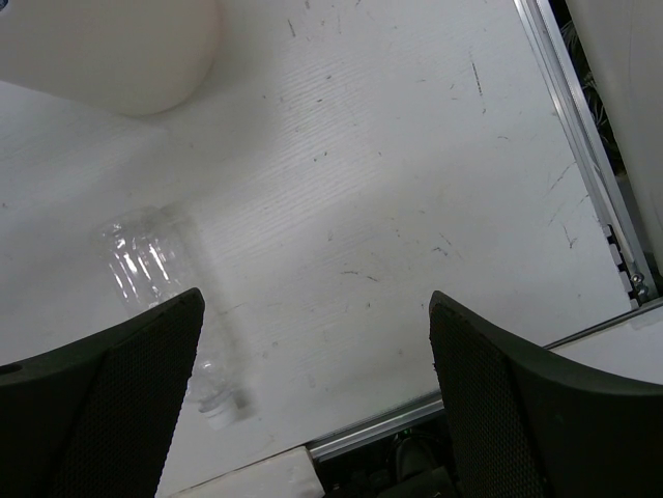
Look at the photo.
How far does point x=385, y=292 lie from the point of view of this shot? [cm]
About 39.1 centimetres.
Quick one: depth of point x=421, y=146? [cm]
About 37.4 centimetres.
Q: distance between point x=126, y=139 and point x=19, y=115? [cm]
About 10.9 centimetres.
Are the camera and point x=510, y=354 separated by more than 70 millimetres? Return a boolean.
True
